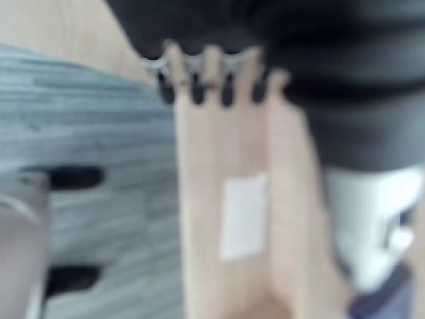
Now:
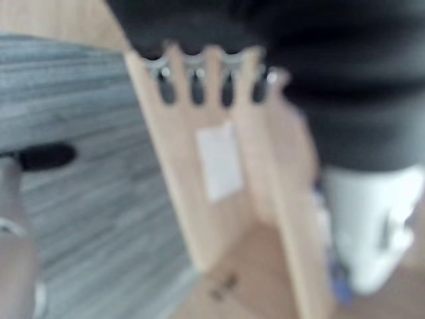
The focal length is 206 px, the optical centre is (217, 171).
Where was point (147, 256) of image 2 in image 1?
[143, 301]
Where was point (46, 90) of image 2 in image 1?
[94, 117]
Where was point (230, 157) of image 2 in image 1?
[256, 215]
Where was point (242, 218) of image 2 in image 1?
[254, 287]
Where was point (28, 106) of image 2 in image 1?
[74, 129]
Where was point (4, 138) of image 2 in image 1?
[44, 154]
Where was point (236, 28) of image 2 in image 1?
on the gripper
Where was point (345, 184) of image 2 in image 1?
moved
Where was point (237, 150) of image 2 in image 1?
[265, 209]
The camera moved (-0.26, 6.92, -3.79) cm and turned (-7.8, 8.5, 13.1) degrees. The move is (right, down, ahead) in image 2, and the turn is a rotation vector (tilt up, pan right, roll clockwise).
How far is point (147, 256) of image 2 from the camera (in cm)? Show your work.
In image 1: (143, 301)
Lens distortion: small
With the camera's turn undone = (143, 301) rotated by (7.8, -8.5, -13.1) degrees = (143, 286)
Shift in y = 286 - 256 = 30 px
Pixels from centre = 286 - 171 = 115 px
Depth = (focal length × move down - pixels from centre × move ahead) / shift = (206 × 6.92 - 115 × (-3.79)) / 30 = (1425.52 - (-435.85)) / 30 = 1861.37 / 30 = 62.0 cm
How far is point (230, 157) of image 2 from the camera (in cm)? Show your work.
In image 1: (256, 215)
Lens distortion: small
With the camera's turn undone = (256, 215) rotated by (7.8, -8.5, -13.1) degrees = (230, 180)
Shift in y = 180 - 157 = 23 px
Pixels from centre = 180 - 171 = 9 px
Depth = (focal length × move down - pixels from centre × move ahead) / shift = (206 × 6.92 - 9 × (-3.79)) / 23 = (1425.52 - (-34.11)) / 23 = 1459.63 / 23 = 63.5 cm
